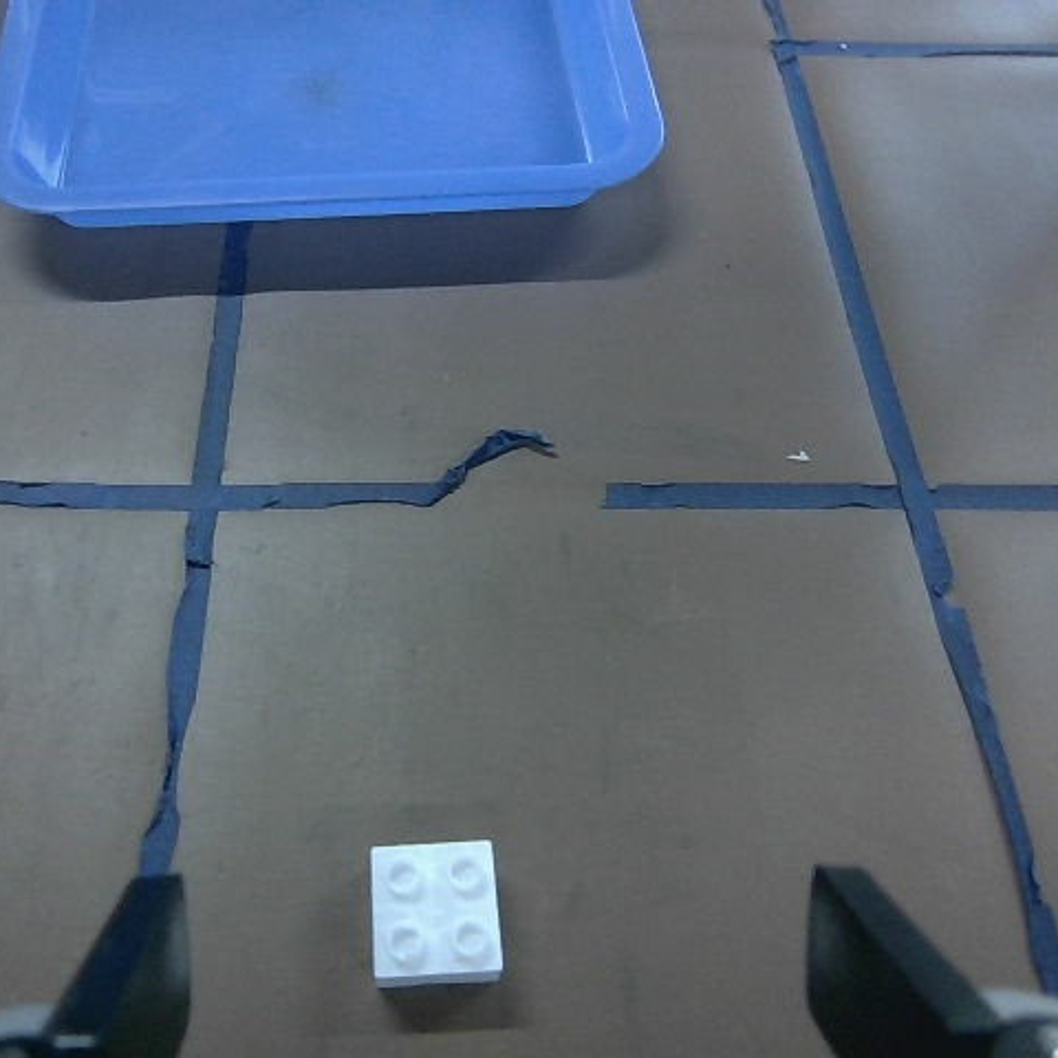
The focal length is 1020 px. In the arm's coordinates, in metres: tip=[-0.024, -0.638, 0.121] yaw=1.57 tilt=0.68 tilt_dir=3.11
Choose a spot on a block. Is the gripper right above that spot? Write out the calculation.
Block: pixel (435, 891)
Going straight down, the gripper lands at: (458, 1023)
Gap right in the image ~ -0.006 m
Gap up in the image ~ 0.028 m
Image right, in the arm's axes = (cos(yaw), sin(yaw)) = (cos(1.57), sin(1.57)) = (0.001, 1.000)
Image up, in the arm's axes = (-sin(yaw), cos(yaw)) = (-1.000, 0.001)
Move = gap right * image right + gap up * image up = -0.006 * (0.001, 1.000) + 0.028 * (-1.000, 0.001) = (-0.028, -0.006) m
Goal = tip + move = (-0.024, -0.638) + (-0.028, -0.006) = (-0.052, -0.644) m
Length of the move = sqrt((-0.028)**2 + (-0.006)**2) = 0.029 m
Lined up (within 0.02 m)? 0.029 >= 0.02, so no
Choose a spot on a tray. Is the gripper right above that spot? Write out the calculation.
Tray: pixel (135, 111)
Going straight down, the gripper lands at: (458, 1023)
Gap right in the image ~ -0.131 m
Gap up in the image ~ 0.363 m
Image right, in the arm's axes = (cos(yaw), sin(yaw)) = (cos(1.57), sin(1.57)) = (0.001, 1.000)
Image up, in the arm's axes = (-sin(yaw), cos(yaw)) = (-1.000, 0.001)
Move = gap right * image right + gap up * image up = -0.131 * (0.001, 1.000) + 0.363 * (-1.000, 0.001) = (-0.363, -0.131) m
Goal = tip + move = (-0.024, -0.638) + (-0.363, -0.131) = (-0.387, -0.769) m
Length of the move = sqrt((-0.363)**2 + (-0.131)**2) = 0.386 m
Lined up (within 0.02 m)? 0.386 >= 0.02, so no
